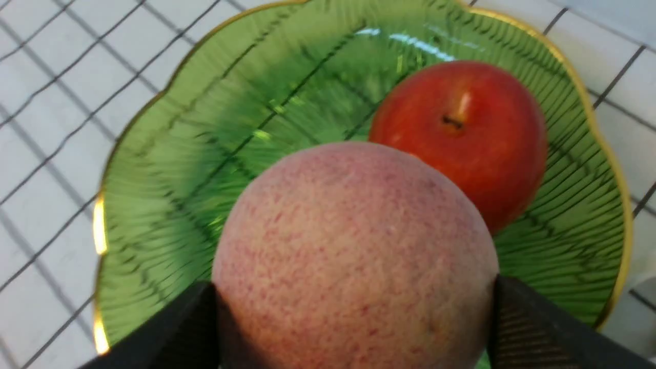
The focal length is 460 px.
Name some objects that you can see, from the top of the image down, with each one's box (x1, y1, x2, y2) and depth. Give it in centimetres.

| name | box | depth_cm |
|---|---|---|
| green glass bowl | [94, 0, 632, 352] | 28.8 |
| red apple | [369, 61, 547, 234] | 18.7 |

